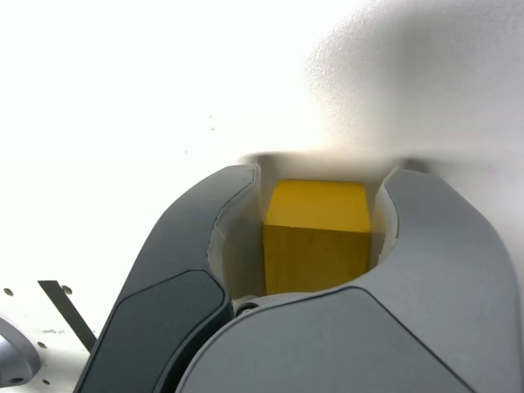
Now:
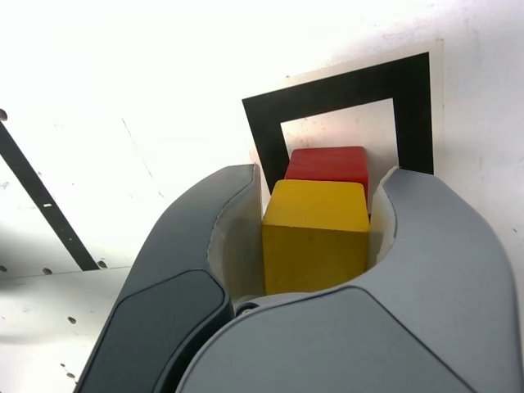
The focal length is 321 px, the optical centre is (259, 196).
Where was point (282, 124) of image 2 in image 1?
hidden
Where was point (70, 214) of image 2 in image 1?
hidden
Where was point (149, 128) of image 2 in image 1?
hidden
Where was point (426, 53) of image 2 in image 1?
hidden
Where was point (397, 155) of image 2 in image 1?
hidden
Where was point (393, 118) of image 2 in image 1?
hidden
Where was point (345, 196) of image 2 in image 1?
moved
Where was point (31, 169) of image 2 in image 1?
[87, 327]
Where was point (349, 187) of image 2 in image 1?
moved
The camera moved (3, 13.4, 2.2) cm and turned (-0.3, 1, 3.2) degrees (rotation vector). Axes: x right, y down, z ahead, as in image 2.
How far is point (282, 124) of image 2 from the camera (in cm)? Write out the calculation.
Match in image 1: hidden, so can't triangulate
Depth ≈ 18.5 cm
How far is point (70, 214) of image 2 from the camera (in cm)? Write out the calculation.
Match in image 1: hidden, so can't triangulate
Depth ≈ 25.2 cm
